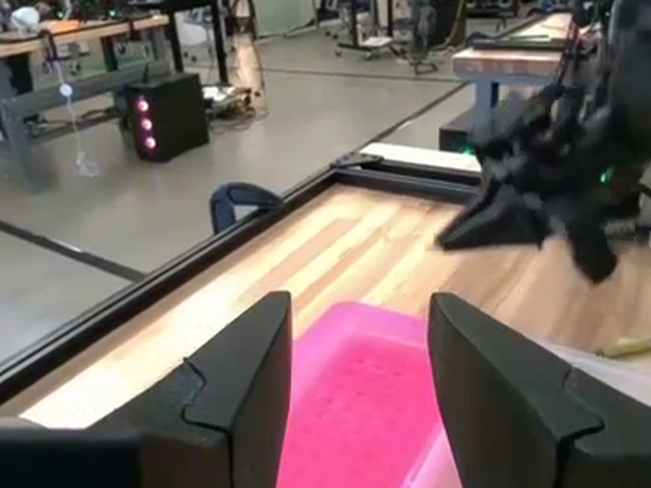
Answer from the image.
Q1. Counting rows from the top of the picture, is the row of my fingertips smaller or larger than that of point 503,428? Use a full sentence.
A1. The row number is smaller for the fingertips.

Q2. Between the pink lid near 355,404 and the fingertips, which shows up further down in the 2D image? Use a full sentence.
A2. In the 2D image, the pink lid near 355,404 appears further down.

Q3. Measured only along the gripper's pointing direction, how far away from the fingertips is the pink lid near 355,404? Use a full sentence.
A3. Counting only the direction the gripper points, the pink lid near 355,404 is ahead of the jaw tips by 26.6 centimeters.

